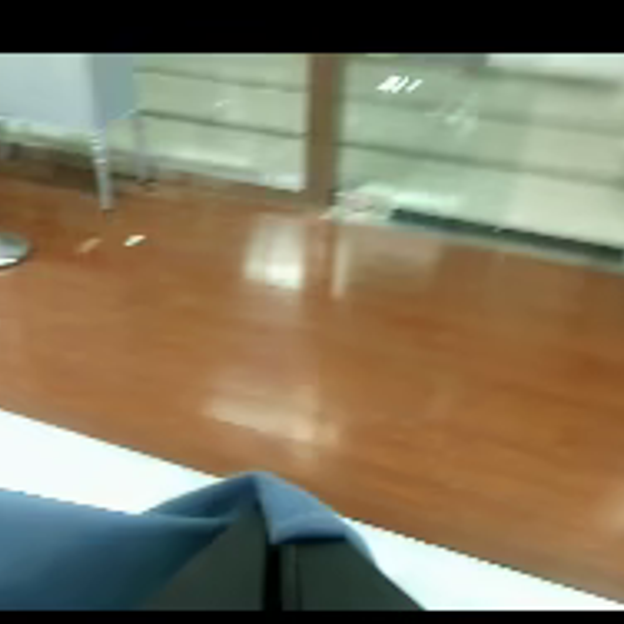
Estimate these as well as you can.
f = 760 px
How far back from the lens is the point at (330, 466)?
85.6 inches
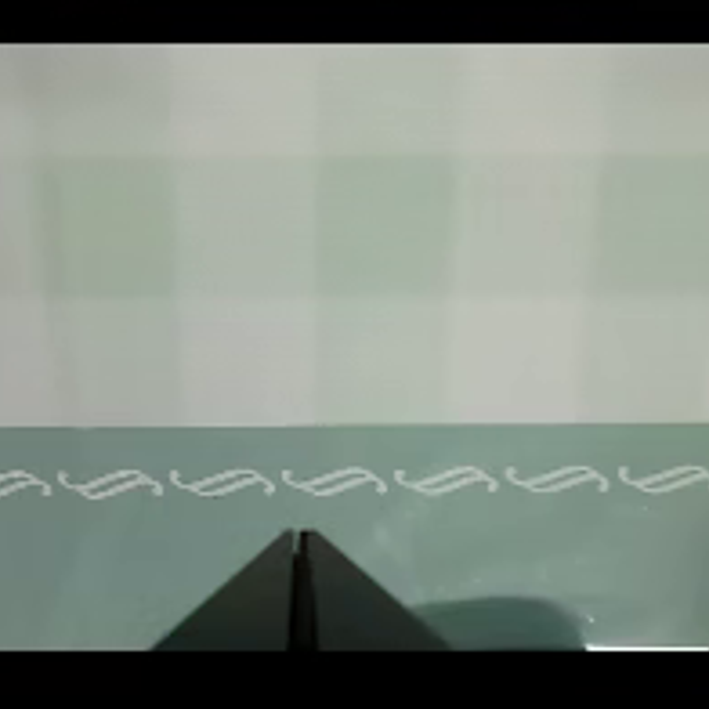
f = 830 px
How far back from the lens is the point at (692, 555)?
11.8 inches
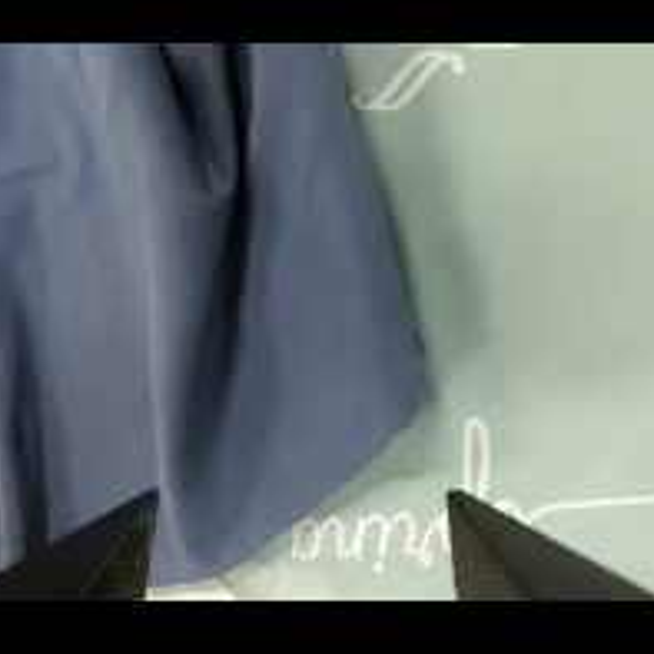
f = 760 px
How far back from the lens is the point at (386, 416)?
9.2 inches
